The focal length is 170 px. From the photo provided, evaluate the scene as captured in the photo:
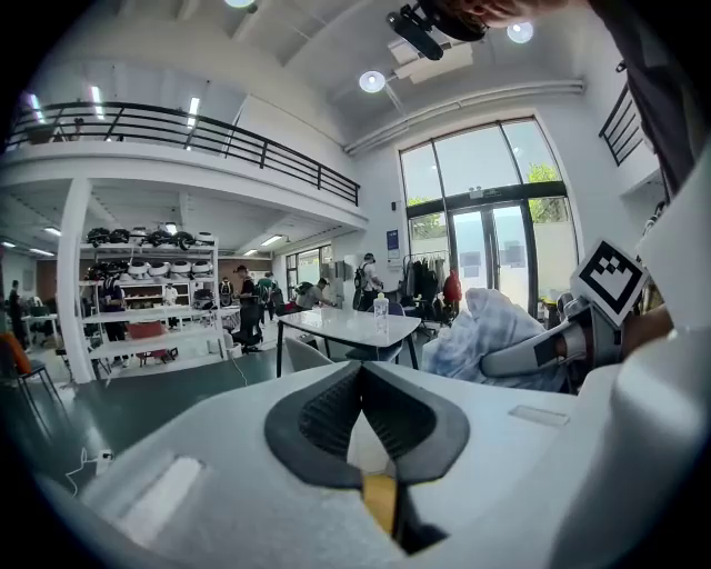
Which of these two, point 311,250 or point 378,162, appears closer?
point 378,162

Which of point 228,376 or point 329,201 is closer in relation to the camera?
point 228,376

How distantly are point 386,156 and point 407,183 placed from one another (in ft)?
3.147

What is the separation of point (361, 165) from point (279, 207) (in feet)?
9.298

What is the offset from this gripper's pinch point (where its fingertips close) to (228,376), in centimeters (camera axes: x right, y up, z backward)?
(-145.8, -102.7, -135.6)

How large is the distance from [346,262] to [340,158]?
273.1 centimetres

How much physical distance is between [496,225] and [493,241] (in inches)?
13.14

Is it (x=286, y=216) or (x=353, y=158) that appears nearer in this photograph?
(x=286, y=216)

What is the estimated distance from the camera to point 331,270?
14.086 ft

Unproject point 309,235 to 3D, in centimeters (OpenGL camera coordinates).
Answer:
(-150.1, 143.5, -507.9)

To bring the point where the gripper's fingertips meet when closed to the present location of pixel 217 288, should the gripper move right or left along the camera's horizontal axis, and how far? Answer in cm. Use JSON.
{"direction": "left", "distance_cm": 182.9}

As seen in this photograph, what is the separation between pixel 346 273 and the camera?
13.041ft

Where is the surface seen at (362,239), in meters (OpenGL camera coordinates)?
(0.141, 1.037, -4.157)

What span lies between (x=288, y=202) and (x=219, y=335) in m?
2.236

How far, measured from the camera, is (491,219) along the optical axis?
8.637 feet

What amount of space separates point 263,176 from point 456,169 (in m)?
3.646

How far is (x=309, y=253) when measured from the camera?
5.510 metres

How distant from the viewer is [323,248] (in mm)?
5206

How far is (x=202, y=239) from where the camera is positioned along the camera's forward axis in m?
1.688

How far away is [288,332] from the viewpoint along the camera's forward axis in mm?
3482

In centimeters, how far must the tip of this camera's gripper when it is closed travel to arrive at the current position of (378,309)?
79.0

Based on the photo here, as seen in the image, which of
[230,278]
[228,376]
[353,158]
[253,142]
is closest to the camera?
[228,376]

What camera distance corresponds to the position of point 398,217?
11.620 ft

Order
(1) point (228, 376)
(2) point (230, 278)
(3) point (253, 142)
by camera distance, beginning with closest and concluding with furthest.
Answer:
1. (1) point (228, 376)
2. (3) point (253, 142)
3. (2) point (230, 278)

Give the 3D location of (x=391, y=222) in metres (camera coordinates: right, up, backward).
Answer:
(0.778, 1.307, -3.644)

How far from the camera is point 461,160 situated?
2.757 metres

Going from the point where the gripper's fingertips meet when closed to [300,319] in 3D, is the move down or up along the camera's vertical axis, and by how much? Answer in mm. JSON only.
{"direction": "down", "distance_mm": 276}
